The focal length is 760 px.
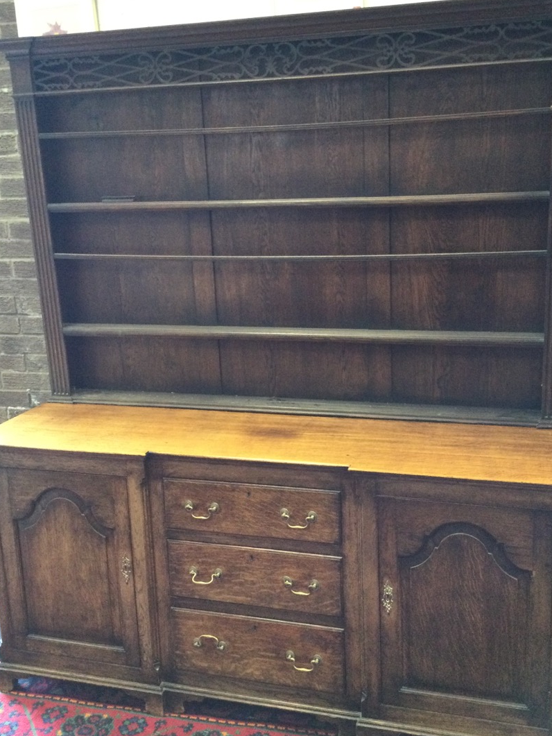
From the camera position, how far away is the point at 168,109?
7.92ft

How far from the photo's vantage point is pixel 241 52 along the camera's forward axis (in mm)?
2258

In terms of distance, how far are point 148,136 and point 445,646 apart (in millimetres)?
1755

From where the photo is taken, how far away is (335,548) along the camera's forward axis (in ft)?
6.79

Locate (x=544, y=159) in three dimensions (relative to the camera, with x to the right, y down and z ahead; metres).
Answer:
(0.76, -0.59, 2.13)

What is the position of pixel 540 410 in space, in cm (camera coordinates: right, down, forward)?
(78, 12, 222)

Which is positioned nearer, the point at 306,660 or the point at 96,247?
the point at 306,660

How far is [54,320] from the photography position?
2604mm

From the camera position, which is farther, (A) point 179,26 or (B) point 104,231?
(B) point 104,231

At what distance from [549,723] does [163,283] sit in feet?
5.64

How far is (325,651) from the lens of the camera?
2.13m

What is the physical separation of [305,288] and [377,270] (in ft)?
0.79

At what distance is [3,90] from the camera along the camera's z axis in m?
2.70

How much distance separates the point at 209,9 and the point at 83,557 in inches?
67.8

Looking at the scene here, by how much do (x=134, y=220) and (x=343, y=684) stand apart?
1567 mm

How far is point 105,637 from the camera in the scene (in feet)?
7.72

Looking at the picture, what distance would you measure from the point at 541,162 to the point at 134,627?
1.79 meters

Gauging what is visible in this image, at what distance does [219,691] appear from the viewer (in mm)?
2264

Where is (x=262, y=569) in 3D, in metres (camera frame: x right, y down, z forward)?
(-0.04, 0.56, 2.15)

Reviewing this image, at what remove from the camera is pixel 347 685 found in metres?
2.13

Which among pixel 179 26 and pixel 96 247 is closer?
pixel 179 26
